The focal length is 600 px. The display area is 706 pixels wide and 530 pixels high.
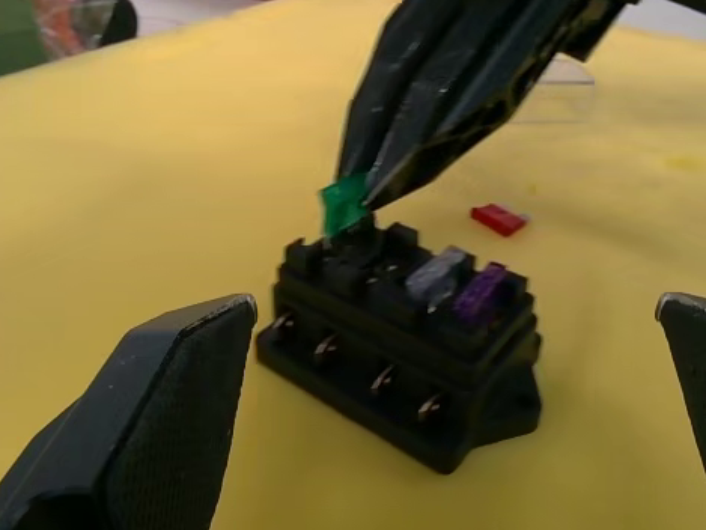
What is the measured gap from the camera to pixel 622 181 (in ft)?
0.839

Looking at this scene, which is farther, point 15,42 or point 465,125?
point 15,42

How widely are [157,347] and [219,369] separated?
1.3 cm

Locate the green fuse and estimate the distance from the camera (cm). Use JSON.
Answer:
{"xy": [340, 205], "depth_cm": 14.3}

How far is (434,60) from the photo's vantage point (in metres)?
0.128

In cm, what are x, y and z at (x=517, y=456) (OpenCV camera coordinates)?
(3.9, 4.6, 14.0)

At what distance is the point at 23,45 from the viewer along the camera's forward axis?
366 mm

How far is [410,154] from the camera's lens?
13.4 centimetres

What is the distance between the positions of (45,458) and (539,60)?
11.9 cm

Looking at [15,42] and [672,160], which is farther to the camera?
[15,42]

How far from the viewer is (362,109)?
0.138 metres

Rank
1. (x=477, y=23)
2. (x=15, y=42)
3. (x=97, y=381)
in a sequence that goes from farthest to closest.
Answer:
(x=15, y=42) > (x=477, y=23) > (x=97, y=381)

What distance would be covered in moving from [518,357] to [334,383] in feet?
0.156

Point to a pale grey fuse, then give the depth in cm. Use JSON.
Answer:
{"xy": [437, 274], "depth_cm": 14.5}

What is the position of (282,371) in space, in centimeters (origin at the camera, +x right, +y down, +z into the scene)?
(-1.9, 2.9, 16.3)

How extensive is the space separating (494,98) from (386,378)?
0.236ft

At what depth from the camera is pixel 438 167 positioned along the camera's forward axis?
0.474 ft

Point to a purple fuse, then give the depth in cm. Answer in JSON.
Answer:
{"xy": [477, 292], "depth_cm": 14.1}

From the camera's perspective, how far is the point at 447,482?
0.135 metres

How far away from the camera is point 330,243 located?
160 mm
